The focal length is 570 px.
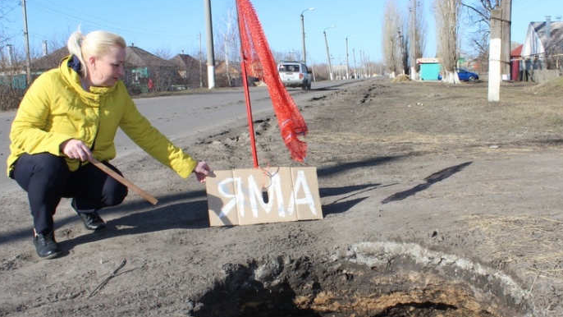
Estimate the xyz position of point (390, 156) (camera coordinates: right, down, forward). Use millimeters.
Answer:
(1387, -26, 7204)

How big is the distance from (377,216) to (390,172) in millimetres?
1940

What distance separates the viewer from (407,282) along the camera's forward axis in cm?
356

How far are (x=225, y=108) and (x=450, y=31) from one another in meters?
32.4

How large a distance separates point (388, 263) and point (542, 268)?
100 cm

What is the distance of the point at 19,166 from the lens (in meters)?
3.46

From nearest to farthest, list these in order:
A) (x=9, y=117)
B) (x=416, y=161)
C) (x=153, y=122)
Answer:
(x=416, y=161) → (x=153, y=122) → (x=9, y=117)

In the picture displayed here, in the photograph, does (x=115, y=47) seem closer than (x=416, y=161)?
Yes

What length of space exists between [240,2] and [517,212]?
2.64 m

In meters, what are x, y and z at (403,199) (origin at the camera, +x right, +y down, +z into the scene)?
(1.01, 0.34, 4.65)

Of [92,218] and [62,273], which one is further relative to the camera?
[92,218]

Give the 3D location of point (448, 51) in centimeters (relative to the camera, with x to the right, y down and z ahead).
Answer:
(1311, -841, 4423)

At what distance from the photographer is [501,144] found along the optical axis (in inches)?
311

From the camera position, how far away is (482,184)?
5080 mm

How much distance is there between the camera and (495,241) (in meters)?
3.41

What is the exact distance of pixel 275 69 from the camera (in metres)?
4.43

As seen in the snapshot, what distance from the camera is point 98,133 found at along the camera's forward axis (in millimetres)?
3724

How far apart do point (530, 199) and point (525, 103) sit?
10.3 m

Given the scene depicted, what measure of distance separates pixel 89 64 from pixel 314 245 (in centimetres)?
178

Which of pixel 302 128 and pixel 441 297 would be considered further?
pixel 302 128

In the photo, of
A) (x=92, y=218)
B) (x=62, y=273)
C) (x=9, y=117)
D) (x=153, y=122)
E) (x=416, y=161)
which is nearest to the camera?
(x=62, y=273)

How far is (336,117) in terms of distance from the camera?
13.3 metres

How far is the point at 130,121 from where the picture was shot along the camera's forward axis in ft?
13.0
